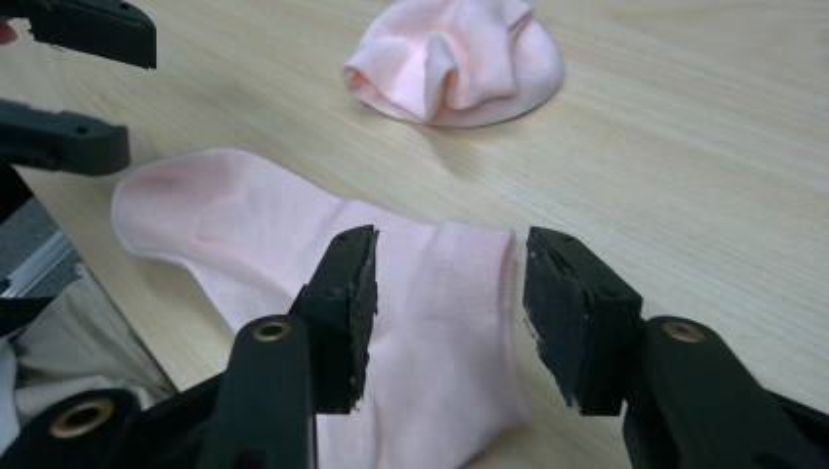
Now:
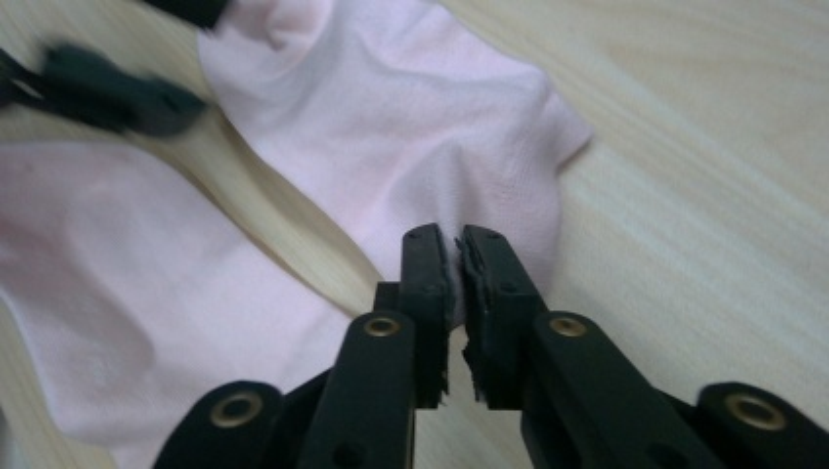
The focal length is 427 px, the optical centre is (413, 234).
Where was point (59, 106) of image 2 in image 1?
moved
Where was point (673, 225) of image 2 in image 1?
[696, 121]
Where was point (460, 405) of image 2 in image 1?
hidden
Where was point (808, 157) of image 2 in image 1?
[790, 57]
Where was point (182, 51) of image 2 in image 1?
[272, 78]
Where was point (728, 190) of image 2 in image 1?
[733, 90]
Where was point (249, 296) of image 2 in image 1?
hidden
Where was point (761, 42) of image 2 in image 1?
out of view
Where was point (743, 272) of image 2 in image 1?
[761, 142]
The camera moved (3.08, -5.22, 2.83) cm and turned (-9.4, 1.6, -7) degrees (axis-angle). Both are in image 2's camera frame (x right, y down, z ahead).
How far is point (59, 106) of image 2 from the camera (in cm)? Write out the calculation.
Same point in image 1: it moved, so can't triangulate
Depth by eye ~ 11.0 cm
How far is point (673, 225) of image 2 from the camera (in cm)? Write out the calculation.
Same point in image 1: (696, 121)
Lens distortion: small
Without the rotation = (696, 121) rotated by (9.4, -1.6, 7) degrees = (710, 82)
Parallax in y = 82 - 225 = -143 px
Pixels from centre = 82 - 234 = -152 px
Depth = (focal length * move down - pixels from centre * move ahead) / parallax = (427 * (-5.22) - (-152) * 2.83) / (-143) = (-2228.94 - (-430.16)) / (-143) = -1798.78 / (-143) = 12.6 cm
